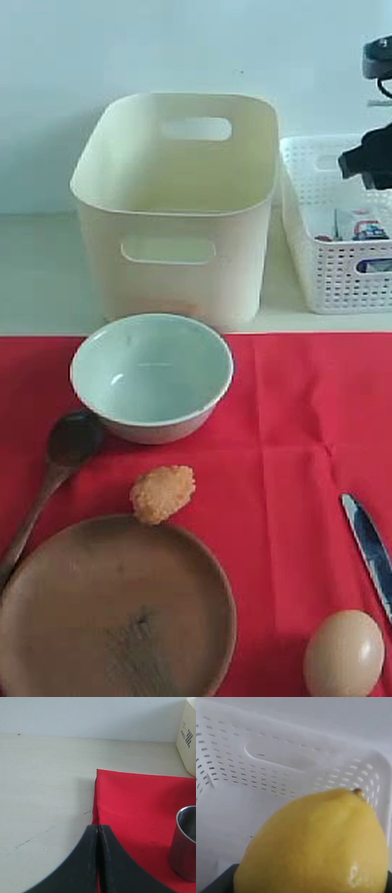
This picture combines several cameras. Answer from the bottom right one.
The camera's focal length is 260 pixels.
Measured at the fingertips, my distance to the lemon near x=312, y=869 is 1.7 inches.
